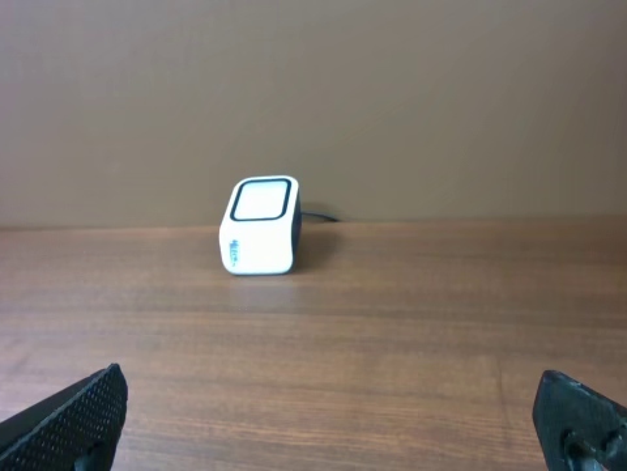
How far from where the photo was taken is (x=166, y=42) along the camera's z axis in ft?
1.876

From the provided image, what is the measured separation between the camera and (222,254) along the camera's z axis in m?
0.521

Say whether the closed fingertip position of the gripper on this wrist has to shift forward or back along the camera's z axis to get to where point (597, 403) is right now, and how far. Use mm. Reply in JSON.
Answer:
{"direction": "back", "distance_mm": 22}

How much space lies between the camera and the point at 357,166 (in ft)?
1.969

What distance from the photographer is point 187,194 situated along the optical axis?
0.674 metres

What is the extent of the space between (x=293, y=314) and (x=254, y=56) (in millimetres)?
341

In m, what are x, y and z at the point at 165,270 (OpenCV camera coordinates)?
(-0.195, 0.046, 0.568)

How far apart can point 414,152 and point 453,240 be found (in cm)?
13.0

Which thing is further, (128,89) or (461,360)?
(128,89)

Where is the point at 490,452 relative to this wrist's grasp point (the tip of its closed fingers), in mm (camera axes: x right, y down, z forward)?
(114, 110, 182)

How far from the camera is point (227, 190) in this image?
25.89 inches

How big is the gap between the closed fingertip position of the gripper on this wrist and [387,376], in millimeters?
274

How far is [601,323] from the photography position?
374mm

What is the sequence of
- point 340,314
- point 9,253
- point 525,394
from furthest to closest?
point 9,253 → point 340,314 → point 525,394

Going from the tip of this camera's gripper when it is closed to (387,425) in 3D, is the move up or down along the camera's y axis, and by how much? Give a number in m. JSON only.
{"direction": "down", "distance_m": 0.104}

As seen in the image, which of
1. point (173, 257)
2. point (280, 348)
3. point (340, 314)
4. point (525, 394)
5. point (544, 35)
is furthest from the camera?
point (173, 257)

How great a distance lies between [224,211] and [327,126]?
21.6 cm

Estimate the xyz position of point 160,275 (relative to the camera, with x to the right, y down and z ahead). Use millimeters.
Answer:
(-197, 51, 554)

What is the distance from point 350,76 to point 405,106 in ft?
0.267

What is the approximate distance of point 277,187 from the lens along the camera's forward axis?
562 millimetres

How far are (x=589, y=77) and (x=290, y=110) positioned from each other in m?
0.375

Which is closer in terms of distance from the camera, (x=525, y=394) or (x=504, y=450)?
(x=504, y=450)

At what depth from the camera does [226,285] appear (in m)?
0.511

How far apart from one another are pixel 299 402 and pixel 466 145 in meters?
0.398

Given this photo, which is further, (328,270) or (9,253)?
(9,253)

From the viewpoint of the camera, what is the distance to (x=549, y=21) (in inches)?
18.65

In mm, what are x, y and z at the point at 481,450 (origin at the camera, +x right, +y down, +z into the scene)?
(113, 144, 278)
